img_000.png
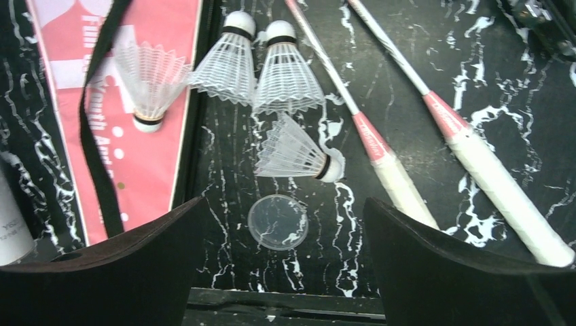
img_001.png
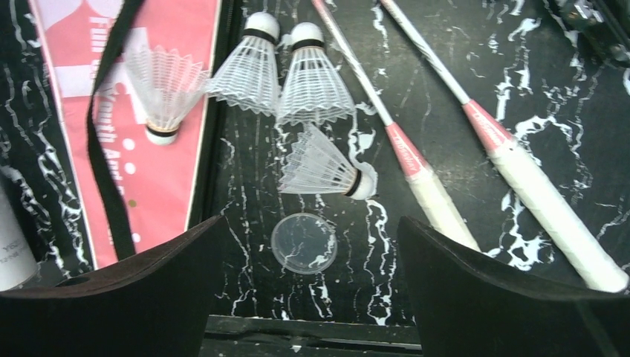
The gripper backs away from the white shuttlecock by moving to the right.
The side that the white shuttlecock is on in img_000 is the left.
